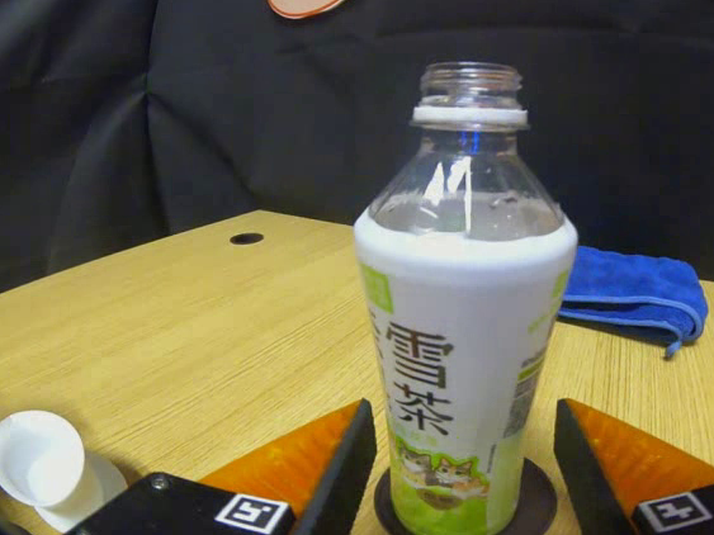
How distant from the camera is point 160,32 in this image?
0.727 meters

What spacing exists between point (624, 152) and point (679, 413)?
0.302 metres

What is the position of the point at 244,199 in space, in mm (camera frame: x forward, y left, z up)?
(768, 224, 142)

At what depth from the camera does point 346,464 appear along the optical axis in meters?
0.117

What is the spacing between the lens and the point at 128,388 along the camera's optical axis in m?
0.278

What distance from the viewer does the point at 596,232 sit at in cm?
40.4

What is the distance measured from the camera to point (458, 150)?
0.088 meters

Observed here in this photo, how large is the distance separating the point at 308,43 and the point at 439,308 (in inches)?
22.89

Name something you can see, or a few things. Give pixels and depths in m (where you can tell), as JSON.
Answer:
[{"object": "uncovered teacup", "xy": [36, 458]}, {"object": "blue cloth", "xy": [634, 289], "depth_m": 0.310}, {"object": "dark coaster", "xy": [533, 517], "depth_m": 0.149}, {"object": "uncapped water bottle", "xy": [463, 326]}]

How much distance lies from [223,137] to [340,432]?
2.387 feet

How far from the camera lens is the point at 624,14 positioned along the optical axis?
0.870 ft

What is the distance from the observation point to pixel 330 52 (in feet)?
1.647

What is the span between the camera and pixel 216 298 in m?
0.419

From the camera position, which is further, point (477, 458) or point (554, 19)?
point (554, 19)

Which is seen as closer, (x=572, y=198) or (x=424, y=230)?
(x=424, y=230)

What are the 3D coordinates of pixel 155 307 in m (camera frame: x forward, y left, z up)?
(0.410, 0.225, -0.052)

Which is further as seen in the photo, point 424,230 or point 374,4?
point 374,4

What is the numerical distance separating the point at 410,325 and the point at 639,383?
0.254 m
